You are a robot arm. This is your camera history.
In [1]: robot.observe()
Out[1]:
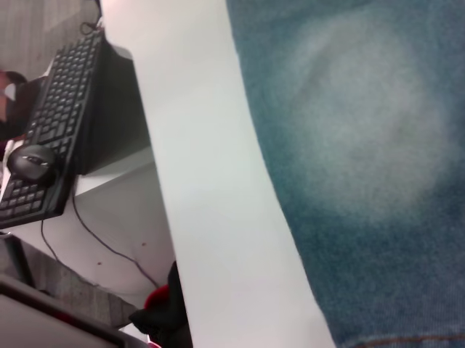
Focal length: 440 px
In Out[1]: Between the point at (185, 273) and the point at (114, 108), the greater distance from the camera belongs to the point at (114, 108).
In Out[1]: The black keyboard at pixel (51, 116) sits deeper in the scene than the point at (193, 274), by 474 mm.
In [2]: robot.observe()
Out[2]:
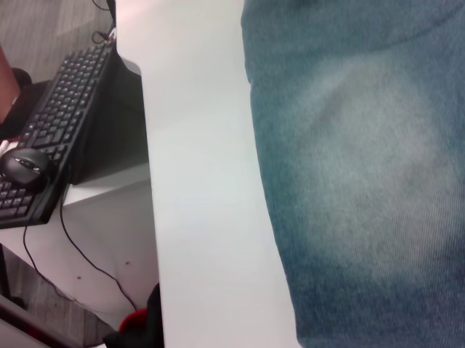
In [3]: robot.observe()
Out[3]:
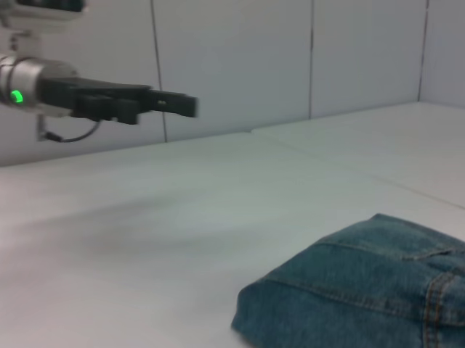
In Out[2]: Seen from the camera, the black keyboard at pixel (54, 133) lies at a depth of 695 mm.
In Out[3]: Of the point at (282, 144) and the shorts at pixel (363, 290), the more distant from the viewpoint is the point at (282, 144).
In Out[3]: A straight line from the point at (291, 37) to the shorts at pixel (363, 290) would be 806 mm long.
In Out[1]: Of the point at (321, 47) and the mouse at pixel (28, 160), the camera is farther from the mouse at pixel (28, 160).
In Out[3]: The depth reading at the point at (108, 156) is 881 mm.
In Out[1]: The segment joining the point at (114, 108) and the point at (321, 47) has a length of 525 mm.
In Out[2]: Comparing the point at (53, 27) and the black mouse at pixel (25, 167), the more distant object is the point at (53, 27).
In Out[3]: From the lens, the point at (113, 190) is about 684 mm away.
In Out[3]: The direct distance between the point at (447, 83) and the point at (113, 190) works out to 944 mm.
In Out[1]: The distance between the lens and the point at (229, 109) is 324 mm.
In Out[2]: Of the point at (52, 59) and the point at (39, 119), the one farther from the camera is the point at (52, 59).
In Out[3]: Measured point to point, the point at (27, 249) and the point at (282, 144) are 553 mm apart.
